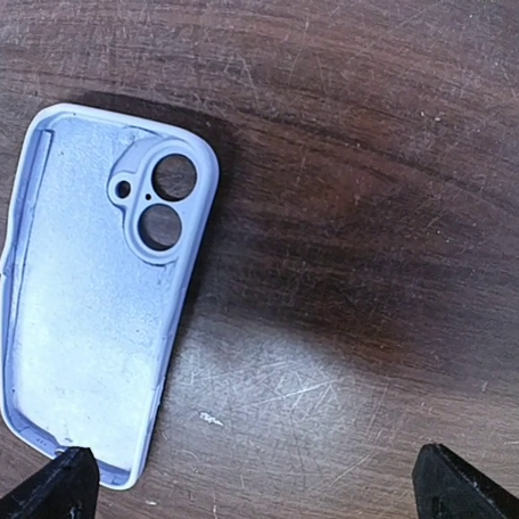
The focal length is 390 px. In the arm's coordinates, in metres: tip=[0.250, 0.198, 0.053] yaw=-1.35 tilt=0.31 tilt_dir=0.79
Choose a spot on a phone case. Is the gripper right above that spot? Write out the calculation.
Phone case: pixel (91, 298)
Spot straight below the gripper: (276, 400)
Error right in the image ~ -0.069 m
Error up in the image ~ 0.038 m
Image right, in the arm's axes = (cos(yaw), sin(yaw)) = (cos(-1.35), sin(-1.35)) = (0.219, -0.976)
Image up, in the arm's axes = (-sin(yaw), cos(yaw)) = (0.976, 0.219)
Move = error right * image right + error up * image up = -0.069 * (0.219, -0.976) + 0.038 * (0.976, 0.219) = (0.022, 0.076) m
Target = tip + move = (0.250, 0.198) + (0.022, 0.076) = (0.272, 0.274) m
Length of the move = sqrt(0.022**2 + 0.076**2) = 0.079 m
Lined up (within 0.02 m)? 0.079 >= 0.02, so no
